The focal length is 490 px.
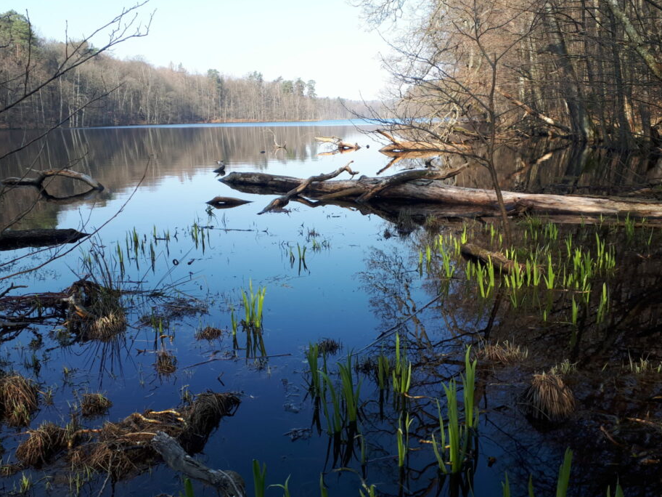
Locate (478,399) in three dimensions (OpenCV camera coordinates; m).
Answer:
(1.32, 1.34, 4.40)

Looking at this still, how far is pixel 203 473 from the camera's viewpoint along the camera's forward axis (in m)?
2.98

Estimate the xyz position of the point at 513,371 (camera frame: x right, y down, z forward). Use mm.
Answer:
(1784, 1200, 4797)

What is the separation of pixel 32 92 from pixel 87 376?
3940 millimetres

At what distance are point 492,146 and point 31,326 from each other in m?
7.22

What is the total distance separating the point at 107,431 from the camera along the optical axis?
4.01 metres

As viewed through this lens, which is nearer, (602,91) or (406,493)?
(406,493)

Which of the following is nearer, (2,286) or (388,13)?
(2,286)

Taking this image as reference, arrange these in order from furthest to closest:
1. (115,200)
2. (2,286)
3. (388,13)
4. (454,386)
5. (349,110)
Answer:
(388,13), (115,200), (349,110), (2,286), (454,386)

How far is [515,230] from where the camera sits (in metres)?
10.3

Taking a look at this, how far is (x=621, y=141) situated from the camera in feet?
69.8

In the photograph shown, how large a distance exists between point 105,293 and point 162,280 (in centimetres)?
171

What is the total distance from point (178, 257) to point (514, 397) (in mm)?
7472

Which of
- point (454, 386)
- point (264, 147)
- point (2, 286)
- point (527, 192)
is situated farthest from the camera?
point (264, 147)

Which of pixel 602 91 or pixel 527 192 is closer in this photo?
pixel 527 192

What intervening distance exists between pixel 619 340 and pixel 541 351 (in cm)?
92

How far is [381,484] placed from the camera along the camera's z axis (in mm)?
3513

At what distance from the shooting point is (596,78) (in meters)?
20.2

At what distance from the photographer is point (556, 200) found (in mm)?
11470

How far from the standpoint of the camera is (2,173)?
22.5m

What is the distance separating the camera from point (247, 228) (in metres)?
12.8

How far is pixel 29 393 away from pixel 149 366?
115 centimetres

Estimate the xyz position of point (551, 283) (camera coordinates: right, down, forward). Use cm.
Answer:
(278, 44, 617)
